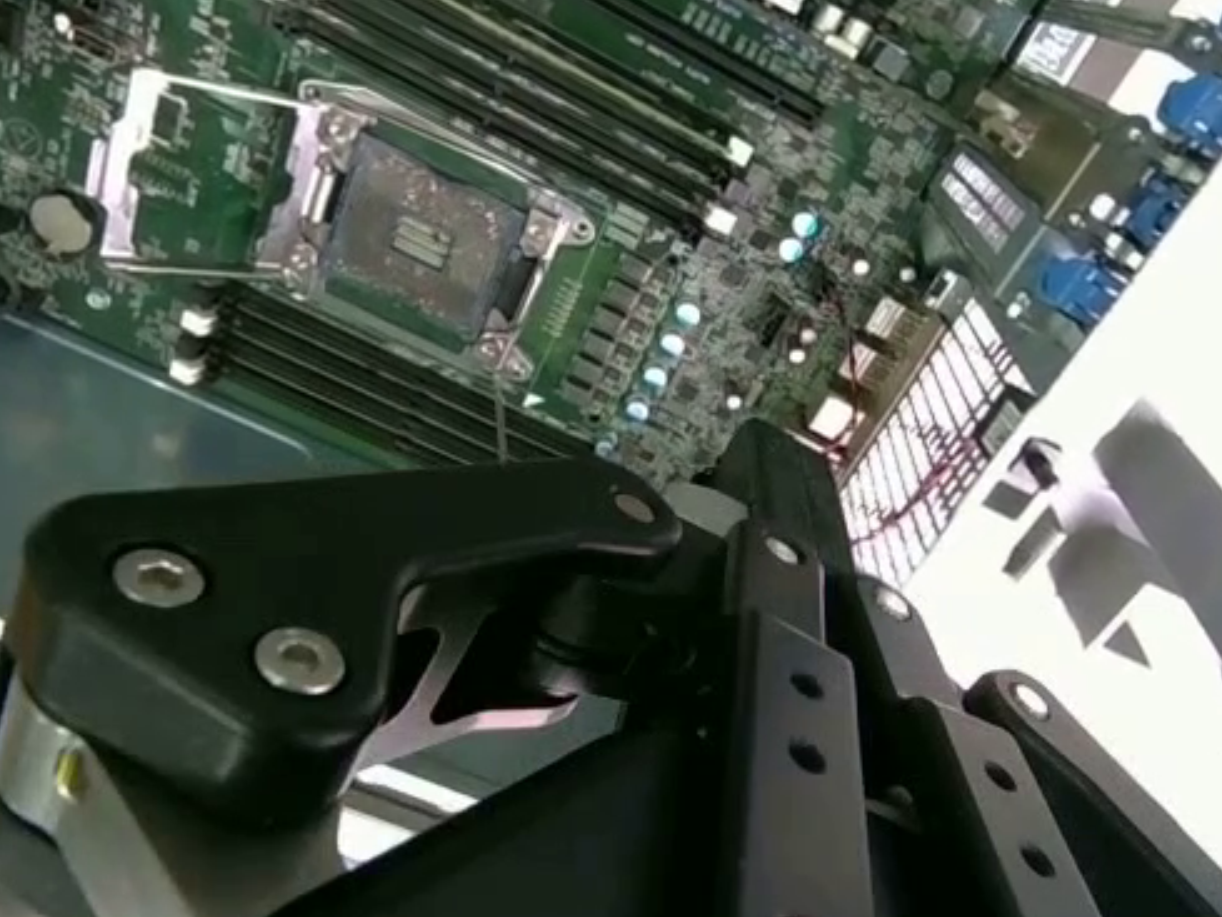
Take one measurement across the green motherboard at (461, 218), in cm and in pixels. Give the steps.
True size ≈ 31.1 cm
Edges: (16, 218), (918, 218)
Apparent size = 918 - 16 = 902 px
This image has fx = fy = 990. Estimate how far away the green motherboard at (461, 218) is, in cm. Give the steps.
Distance = focal length × true size / apparent size = 990 × 31.1 / 902 = 34.1 cm
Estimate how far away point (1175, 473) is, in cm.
36.3
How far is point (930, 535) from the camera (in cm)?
23.0
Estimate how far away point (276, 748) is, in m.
0.07
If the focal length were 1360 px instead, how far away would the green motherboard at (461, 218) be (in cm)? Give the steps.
Distance = focal length × true size / apparent size = 1360 × 31.1 / 902 = 46.9 cm
